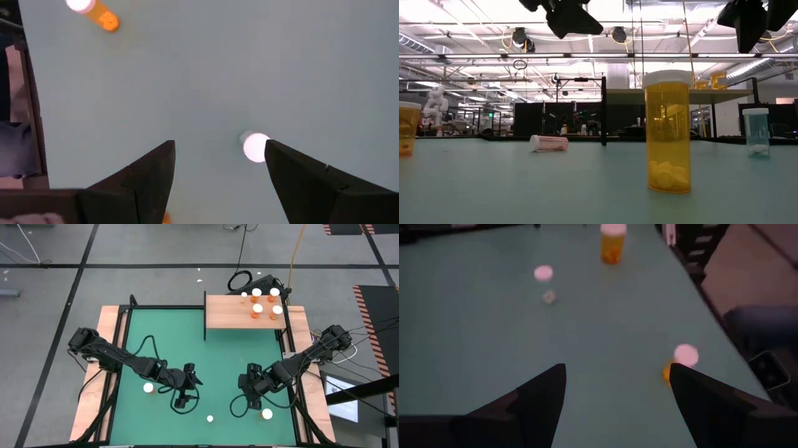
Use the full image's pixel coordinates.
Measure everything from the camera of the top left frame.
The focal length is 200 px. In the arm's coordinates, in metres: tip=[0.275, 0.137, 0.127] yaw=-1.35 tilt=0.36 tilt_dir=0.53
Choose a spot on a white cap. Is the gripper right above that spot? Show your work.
White cap: at (255, 147)
Going straight down, the gripper lands at: (222, 127)
Gap right in the image ~ 0.030 m
Gap up in the image ~ -0.013 m
Image right, in the arm's axes = (cos(yaw), sin(yaw)) = (cos(-1.35), sin(-1.35)) = (0.219, -0.976)
Image up, in the arm's axes = (-sin(yaw), cos(yaw)) = (0.976, 0.219)
Move = gap right * image right + gap up * image up = 0.030 * (0.219, -0.976) + (-0.013) * (0.976, 0.219) = (-0.006, -0.032) m
New position = tip + move = (0.275, 0.137) + (-0.006, -0.032) = (0.269, 0.105) m
Length of the move = sqrt((-0.006)**2 + (-0.032)**2) = 0.033 m
Lined up (within 0.02 m)? 0.033 >= 0.02, so no
